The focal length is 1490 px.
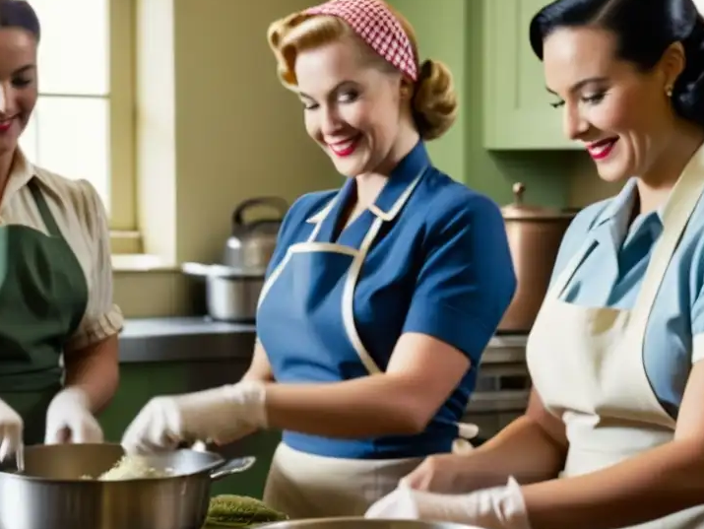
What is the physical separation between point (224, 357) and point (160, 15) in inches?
42.6

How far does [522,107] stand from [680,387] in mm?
2499

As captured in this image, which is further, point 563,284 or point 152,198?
point 152,198

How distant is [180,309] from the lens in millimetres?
4331

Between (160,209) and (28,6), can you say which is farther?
(160,209)

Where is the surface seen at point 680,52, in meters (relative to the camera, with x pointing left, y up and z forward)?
(-0.40, 0.26, 1.79)

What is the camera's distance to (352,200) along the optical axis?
2.31 meters

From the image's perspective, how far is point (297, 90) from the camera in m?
2.28

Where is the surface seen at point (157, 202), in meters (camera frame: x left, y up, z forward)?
(0.57, 0.18, 4.39)

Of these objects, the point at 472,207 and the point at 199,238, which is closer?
the point at 472,207

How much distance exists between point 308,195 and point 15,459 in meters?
0.74

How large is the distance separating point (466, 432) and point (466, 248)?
0.29m

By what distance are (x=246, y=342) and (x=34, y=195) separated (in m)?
1.43

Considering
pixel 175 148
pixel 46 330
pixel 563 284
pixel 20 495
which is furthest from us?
pixel 175 148

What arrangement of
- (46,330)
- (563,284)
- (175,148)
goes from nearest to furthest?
(563,284), (46,330), (175,148)

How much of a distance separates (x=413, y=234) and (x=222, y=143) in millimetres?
2327

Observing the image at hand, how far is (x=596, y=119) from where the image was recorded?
1.80 m

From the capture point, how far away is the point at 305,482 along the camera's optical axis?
2.20 m

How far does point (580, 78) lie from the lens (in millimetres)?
1807

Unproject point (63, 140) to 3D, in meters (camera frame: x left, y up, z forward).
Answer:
(0.84, 0.36, 4.37)

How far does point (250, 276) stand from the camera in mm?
4003

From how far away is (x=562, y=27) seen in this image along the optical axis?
6.01 feet

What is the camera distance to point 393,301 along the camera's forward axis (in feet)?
7.00
